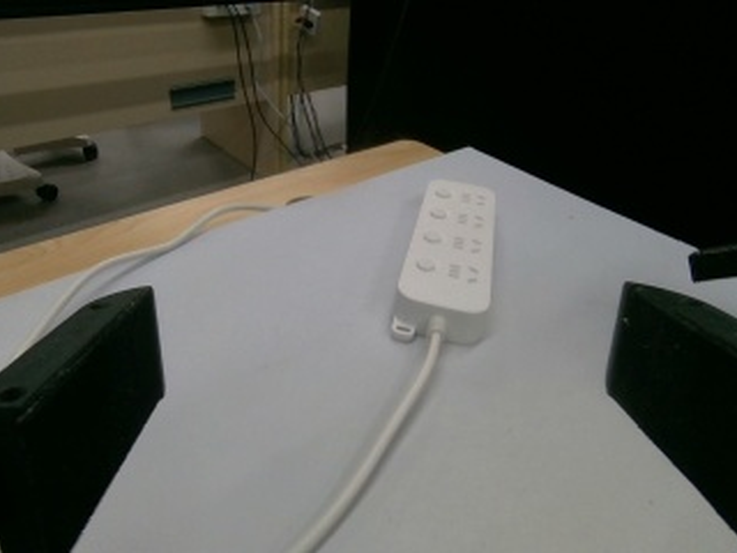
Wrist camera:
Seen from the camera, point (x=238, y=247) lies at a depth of 43.8 centimeters.
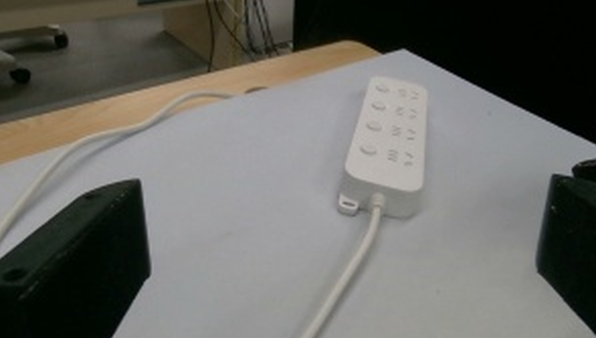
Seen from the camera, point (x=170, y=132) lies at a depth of 43.3 centimeters.
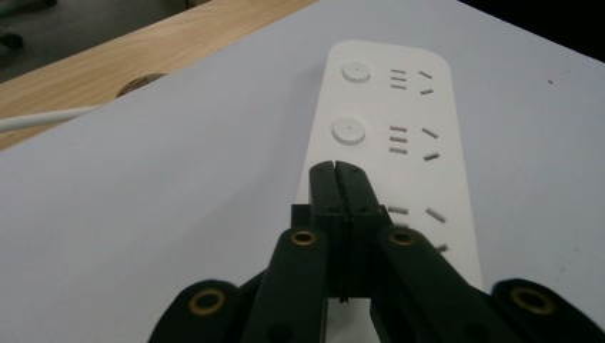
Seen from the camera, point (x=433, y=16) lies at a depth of 25.4 centimeters.
